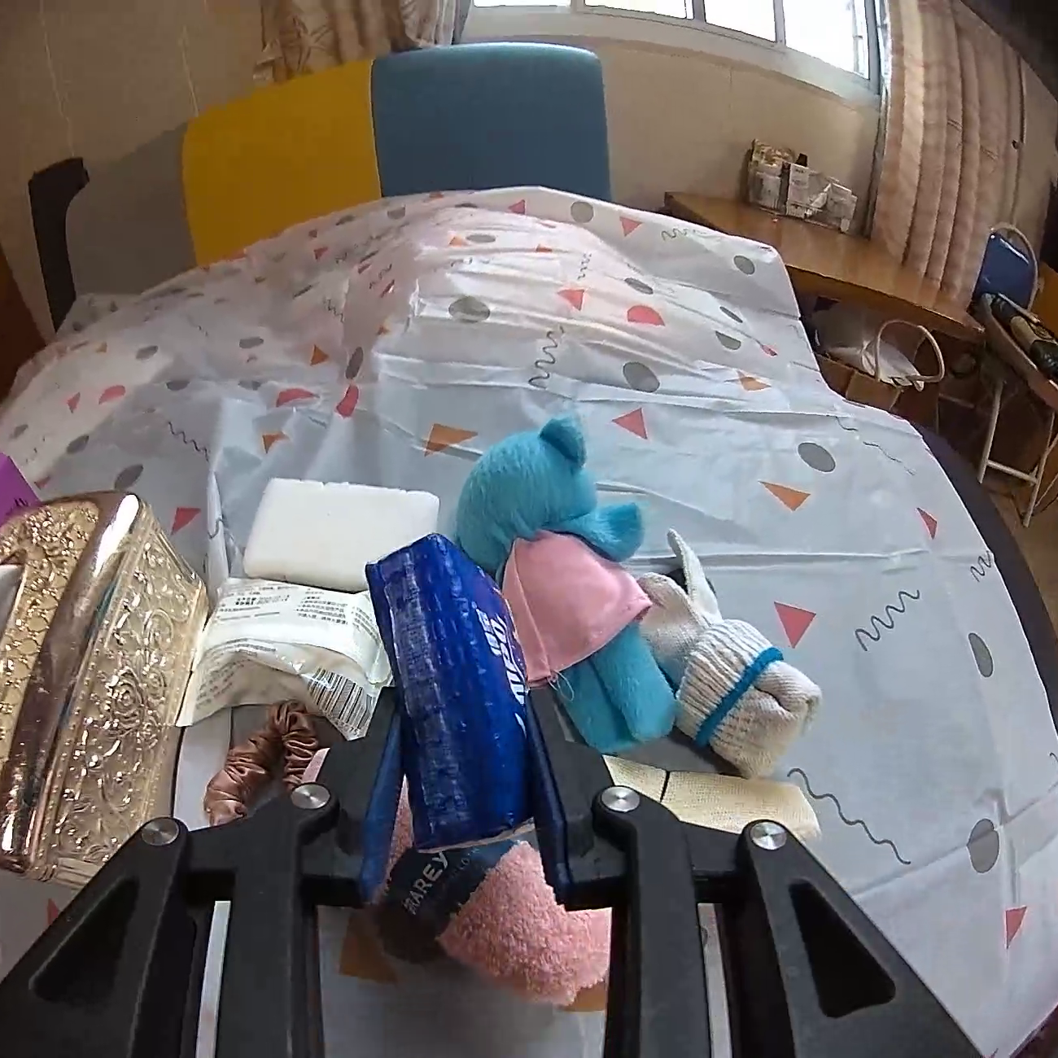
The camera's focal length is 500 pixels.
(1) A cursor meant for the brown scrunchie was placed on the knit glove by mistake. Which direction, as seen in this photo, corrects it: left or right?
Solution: Left
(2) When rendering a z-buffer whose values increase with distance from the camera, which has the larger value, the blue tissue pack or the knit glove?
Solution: The knit glove
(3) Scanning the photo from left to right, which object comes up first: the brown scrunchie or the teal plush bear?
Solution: The brown scrunchie
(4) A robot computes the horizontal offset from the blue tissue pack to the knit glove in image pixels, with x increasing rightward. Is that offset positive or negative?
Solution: Positive
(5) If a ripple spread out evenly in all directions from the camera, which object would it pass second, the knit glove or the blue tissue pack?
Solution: The knit glove
